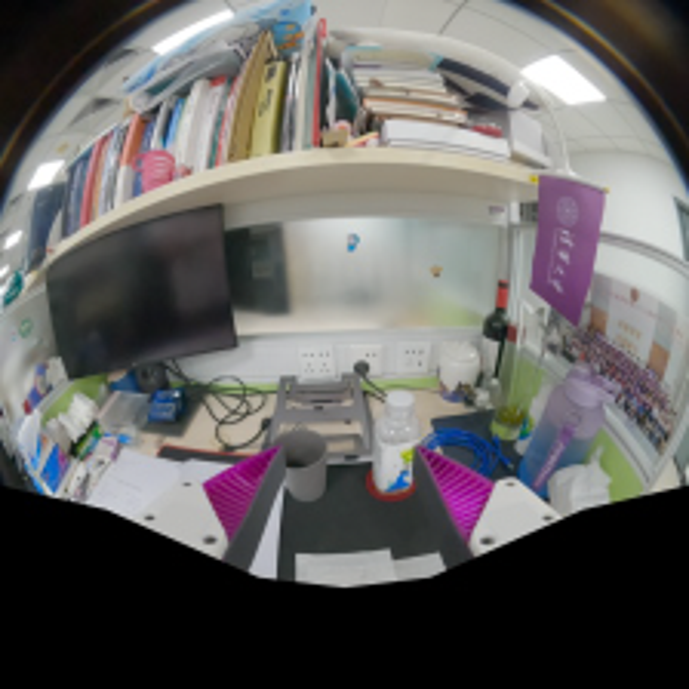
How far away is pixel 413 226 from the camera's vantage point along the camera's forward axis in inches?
21.70

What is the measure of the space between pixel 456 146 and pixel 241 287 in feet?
1.75

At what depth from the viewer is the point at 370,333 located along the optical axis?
2.117 feet

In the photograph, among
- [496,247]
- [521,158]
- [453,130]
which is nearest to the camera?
[453,130]

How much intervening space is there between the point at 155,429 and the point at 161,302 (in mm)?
303

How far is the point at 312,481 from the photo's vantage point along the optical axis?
343mm

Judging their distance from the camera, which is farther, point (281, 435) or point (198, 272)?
point (198, 272)

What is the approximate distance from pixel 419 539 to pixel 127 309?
70.1 cm

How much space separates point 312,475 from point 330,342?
1.114 feet

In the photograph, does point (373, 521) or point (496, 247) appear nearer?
point (373, 521)

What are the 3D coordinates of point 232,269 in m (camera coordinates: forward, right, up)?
(0.575, -0.267, 0.173)

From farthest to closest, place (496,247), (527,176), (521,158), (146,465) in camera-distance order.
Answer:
(496,247), (146,465), (521,158), (527,176)

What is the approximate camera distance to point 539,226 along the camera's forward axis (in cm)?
30.1

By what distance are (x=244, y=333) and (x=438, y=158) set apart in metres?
0.57

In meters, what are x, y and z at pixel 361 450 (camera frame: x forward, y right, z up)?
(0.469, 0.028, -0.199)

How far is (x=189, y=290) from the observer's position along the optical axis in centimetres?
48.6

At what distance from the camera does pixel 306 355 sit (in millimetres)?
625

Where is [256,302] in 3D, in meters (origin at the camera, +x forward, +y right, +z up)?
(0.613, -0.213, 0.096)

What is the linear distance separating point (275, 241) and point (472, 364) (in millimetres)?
508

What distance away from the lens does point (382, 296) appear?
0.62 meters

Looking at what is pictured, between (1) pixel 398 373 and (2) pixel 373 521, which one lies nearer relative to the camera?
(2) pixel 373 521

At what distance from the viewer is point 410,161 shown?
0.901 ft

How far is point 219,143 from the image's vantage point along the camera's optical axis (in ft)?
1.00
